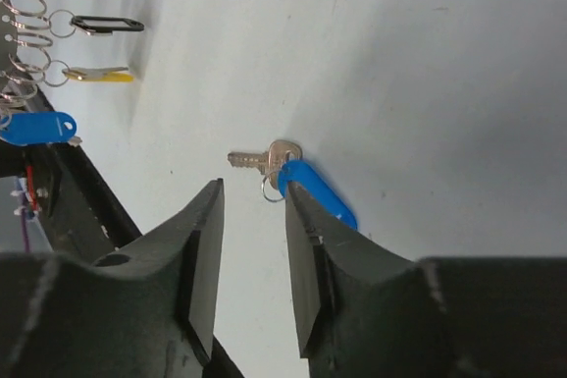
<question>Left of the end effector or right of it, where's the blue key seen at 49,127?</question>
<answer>left</answer>
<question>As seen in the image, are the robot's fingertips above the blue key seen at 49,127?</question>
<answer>no</answer>
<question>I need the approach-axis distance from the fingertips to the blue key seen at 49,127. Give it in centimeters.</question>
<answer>9.2</answer>
